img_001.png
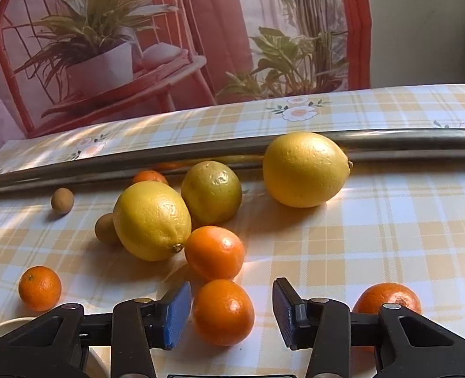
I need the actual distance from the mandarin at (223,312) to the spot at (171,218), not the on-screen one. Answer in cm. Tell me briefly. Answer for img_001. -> Close to 7.7cm.
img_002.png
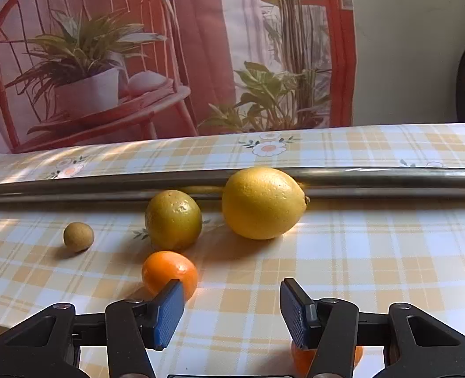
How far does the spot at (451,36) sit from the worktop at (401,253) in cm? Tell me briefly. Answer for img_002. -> 125.4cm
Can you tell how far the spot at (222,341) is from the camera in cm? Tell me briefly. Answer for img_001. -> 16.9cm, roughly.
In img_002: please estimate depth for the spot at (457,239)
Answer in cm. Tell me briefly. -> The depth is 21.7cm.
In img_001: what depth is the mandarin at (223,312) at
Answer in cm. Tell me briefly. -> Maybe 16.8cm.
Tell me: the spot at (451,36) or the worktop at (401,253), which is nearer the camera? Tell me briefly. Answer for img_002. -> The worktop at (401,253) is in front.
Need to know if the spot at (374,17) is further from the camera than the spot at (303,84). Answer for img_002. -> Yes.
